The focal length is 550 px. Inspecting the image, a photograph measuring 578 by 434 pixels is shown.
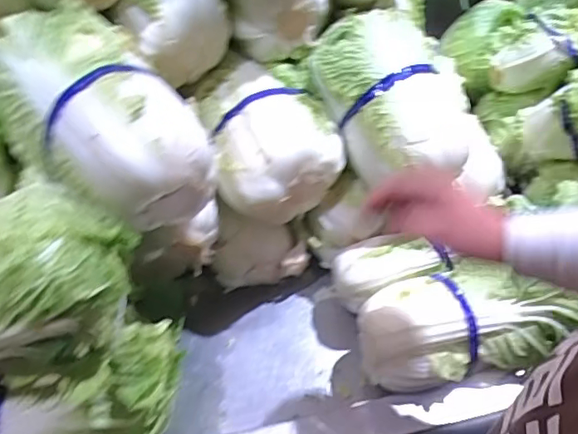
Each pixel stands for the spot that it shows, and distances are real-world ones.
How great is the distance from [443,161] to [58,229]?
41.6cm

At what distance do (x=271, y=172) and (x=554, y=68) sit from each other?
0.451 metres

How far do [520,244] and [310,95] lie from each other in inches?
13.68

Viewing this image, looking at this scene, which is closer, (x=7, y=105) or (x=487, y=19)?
(x=7, y=105)

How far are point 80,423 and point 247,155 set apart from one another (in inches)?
13.17

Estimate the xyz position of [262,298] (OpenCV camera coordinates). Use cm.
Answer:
(-3.8, 11.7, 78.9)

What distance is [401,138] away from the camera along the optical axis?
0.646 metres

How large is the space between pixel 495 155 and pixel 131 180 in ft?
1.785

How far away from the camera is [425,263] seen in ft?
2.180

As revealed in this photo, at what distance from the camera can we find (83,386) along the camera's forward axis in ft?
1.719

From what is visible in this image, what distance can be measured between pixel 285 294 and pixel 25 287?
39.2 cm

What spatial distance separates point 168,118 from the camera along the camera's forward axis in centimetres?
51.5

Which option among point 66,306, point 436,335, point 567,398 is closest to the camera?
point 567,398

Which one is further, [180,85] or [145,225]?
[180,85]

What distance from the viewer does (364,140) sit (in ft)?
2.159

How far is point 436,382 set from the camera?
615 mm

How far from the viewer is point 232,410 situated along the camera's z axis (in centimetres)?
69.1

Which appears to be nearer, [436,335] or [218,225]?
[436,335]

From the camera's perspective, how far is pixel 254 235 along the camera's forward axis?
0.715m

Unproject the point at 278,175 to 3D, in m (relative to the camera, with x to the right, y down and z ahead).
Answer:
(-0.012, -0.049, 0.636)

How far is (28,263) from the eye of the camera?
0.469m

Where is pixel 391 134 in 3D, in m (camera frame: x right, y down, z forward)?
(0.121, -0.098, 0.648)

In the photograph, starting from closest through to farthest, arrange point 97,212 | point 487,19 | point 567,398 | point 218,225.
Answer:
point 567,398
point 97,212
point 218,225
point 487,19
